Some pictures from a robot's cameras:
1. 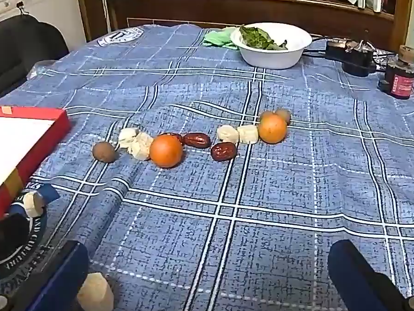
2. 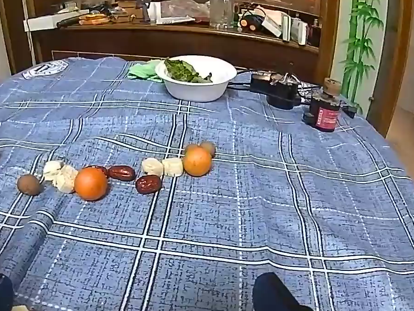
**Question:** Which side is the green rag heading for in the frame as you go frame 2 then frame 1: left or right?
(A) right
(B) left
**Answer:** (A) right

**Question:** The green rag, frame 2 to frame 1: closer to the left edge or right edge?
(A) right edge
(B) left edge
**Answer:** (A) right edge

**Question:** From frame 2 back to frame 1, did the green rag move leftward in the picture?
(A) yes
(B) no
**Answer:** (B) no

